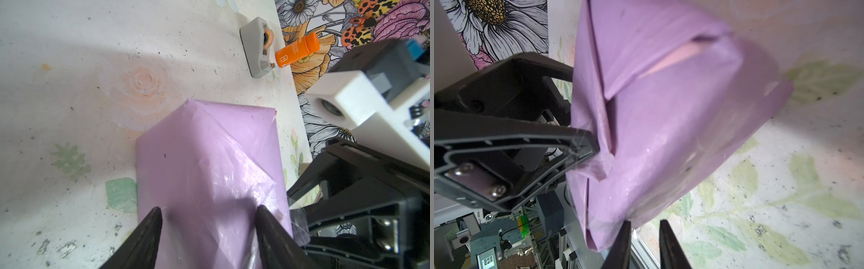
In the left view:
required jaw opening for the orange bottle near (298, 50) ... 52 mm
